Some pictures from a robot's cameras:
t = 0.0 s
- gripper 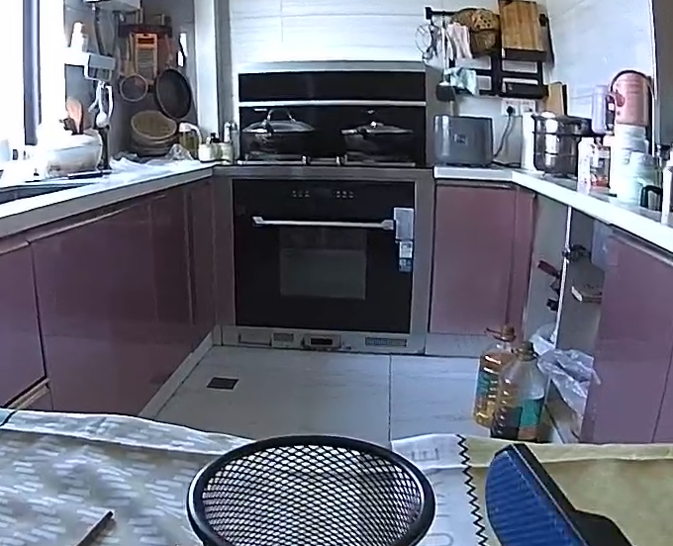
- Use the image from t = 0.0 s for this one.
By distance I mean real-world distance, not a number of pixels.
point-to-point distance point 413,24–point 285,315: 153 centimetres
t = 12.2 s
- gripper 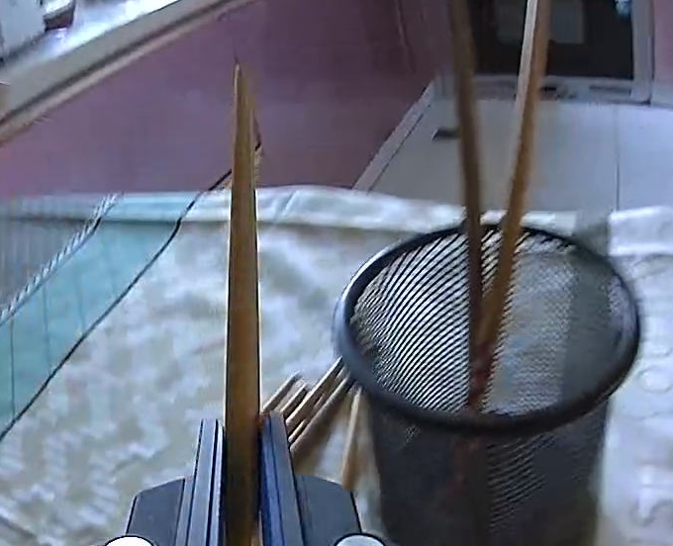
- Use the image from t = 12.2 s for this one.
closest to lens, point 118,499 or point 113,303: point 118,499
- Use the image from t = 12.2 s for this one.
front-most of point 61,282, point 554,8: point 61,282
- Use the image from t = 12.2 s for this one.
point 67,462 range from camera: 27 centimetres
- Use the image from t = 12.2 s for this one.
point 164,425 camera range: 28 centimetres
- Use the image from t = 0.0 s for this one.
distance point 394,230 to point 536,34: 127 centimetres
